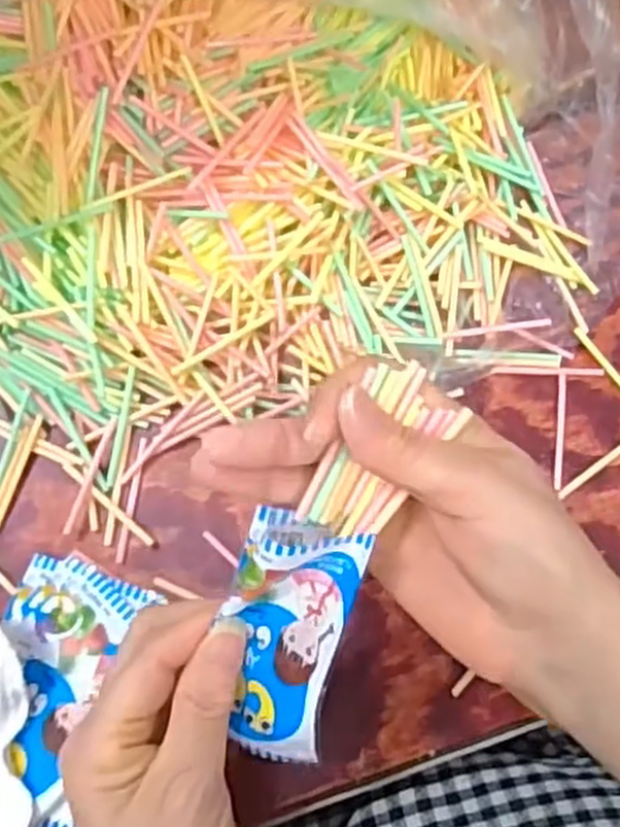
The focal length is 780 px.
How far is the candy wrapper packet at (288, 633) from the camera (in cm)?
28.4
